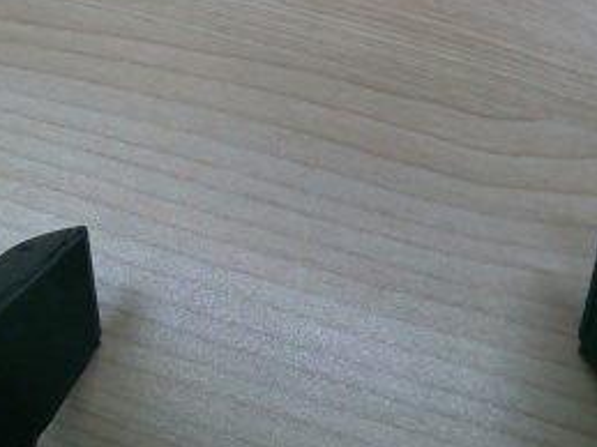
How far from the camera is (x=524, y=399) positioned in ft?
0.31

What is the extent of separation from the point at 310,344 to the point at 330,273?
1.5 centimetres

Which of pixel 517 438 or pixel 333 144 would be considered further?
pixel 333 144

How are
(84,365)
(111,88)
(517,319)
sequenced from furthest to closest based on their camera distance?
(111,88) → (517,319) → (84,365)

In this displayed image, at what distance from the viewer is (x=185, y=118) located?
11.9 cm

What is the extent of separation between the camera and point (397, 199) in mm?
110

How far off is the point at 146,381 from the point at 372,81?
0.09m

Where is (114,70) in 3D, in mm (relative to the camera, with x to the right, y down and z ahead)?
(-47, -39, 125)

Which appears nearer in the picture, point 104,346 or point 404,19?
point 104,346

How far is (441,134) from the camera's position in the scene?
0.12 m

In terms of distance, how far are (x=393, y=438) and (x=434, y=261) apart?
0.04 meters

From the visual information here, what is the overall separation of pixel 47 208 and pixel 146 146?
0.084 feet

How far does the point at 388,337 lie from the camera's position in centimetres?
9.8

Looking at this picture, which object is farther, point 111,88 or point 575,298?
point 111,88

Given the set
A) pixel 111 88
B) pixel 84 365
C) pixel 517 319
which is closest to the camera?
pixel 84 365

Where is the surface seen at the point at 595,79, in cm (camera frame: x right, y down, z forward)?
(7.5, -3.6, 12.5)

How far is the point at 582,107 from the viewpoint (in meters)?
0.12

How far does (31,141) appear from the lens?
11.6 centimetres

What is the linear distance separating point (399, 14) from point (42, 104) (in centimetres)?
9.5

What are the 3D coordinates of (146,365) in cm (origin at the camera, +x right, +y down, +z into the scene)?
(-2.9, 2.7, 9.5)

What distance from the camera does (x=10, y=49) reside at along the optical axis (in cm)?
12.8

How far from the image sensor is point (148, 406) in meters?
0.09
